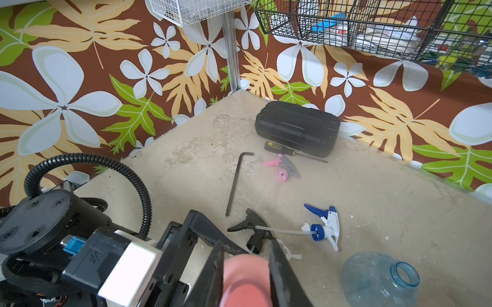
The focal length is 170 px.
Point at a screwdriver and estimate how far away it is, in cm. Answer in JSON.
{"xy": [279, 147], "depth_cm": 53.4}
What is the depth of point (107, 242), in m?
0.12
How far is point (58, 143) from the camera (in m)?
0.49
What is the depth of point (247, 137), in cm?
60.4
